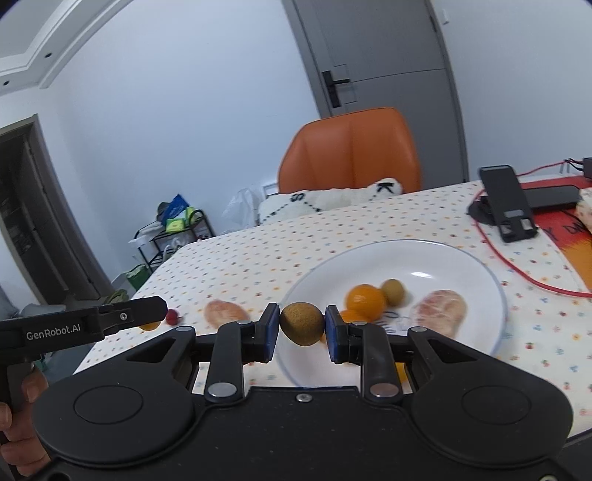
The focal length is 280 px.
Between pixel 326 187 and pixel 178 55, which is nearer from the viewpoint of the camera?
pixel 326 187

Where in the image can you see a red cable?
(532, 281)

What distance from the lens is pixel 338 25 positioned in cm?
124.0

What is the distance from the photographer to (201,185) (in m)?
1.878

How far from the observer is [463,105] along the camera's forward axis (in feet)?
4.312

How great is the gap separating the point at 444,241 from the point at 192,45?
6.272 ft

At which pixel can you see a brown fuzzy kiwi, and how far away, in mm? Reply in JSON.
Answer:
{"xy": [302, 324], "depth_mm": 123}

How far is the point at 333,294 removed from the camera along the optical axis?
0.295 m

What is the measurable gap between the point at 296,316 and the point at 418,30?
1.820m

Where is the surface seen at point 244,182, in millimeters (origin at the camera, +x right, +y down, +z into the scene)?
(-411, -428, 1835)

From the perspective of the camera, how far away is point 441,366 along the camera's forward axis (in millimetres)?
63

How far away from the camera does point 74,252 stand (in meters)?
2.112

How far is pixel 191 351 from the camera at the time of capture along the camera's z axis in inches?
3.23

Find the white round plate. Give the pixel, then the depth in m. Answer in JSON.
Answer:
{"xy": [477, 266], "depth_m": 0.226}

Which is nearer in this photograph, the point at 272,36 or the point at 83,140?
the point at 272,36

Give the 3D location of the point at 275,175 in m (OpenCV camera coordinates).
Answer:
(-0.189, -0.459, 1.785)

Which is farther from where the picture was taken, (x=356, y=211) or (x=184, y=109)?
(x=184, y=109)

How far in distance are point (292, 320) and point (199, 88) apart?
188.9cm

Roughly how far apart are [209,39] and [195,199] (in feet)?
3.843

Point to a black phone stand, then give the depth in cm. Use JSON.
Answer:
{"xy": [509, 204], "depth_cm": 30.0}

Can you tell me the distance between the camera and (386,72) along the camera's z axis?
135.6 centimetres
